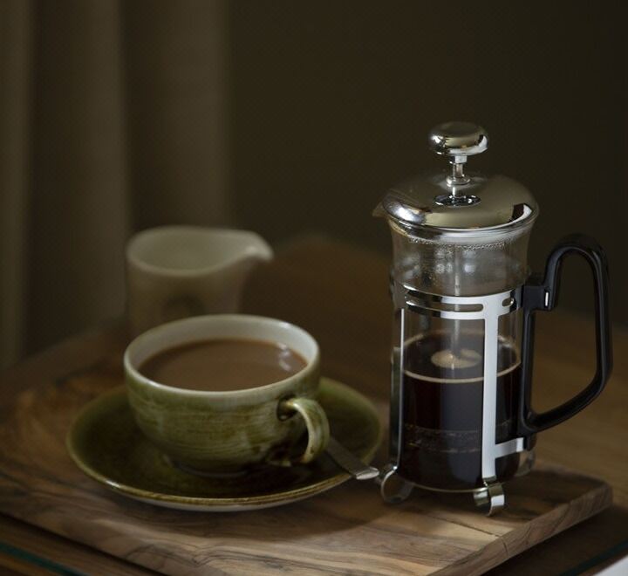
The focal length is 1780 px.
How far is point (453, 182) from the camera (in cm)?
86.7
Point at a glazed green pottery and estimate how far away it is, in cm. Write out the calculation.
Position in the image: (187, 490)
Edges: (74, 459), (372, 454)
Size in pixels = √((372 − 74)² + (459 − 454)²) = 298 px
Real size ≈ 15.7 cm
Depth = focal length × real size ÷ size in pixels = 1780 × 15.7 ÷ 298 = 93.8 cm
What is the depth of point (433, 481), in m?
0.905
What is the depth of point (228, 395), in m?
0.888
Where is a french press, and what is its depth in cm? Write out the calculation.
Position in the image: (472, 326)
Edges: (474, 125), (477, 502)
Size in pixels = √((477 − 474)² + (502 − 125)²) = 377 px
Real size ≈ 18.6 cm
Depth = focal length × real size ÷ size in pixels = 1780 × 18.6 ÷ 377 = 87.8 cm
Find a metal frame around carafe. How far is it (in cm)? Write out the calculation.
Position in the image: (489, 388)
Edges: (428, 488), (465, 296)
Size in pixels = √((465 − 428)² + (488 − 296)²) = 196 px
Real size ≈ 9.6 cm
Depth = focal length × real size ÷ size in pixels = 1780 × 9.6 ÷ 196 = 87.2 cm
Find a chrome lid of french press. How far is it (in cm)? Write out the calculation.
Position in the image: (460, 190)
Edges: (388, 190), (533, 197)
Size in pixels = √((533 − 388)² + (197 − 190)²) = 145 px
Real size ≈ 7.0 cm
Depth = focal length × real size ÷ size in pixels = 1780 × 7.0 ÷ 145 = 85.9 cm
